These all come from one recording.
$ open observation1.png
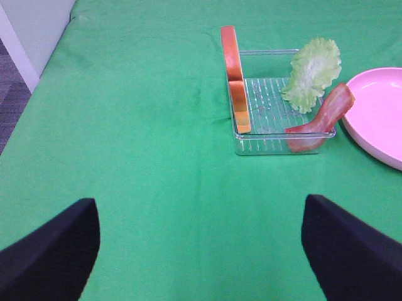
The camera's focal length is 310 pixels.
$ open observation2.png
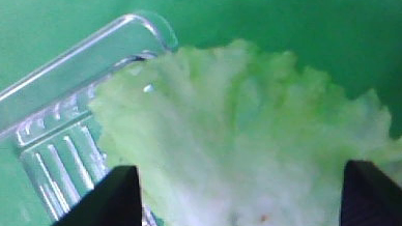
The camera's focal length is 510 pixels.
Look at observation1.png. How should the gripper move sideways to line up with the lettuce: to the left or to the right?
right
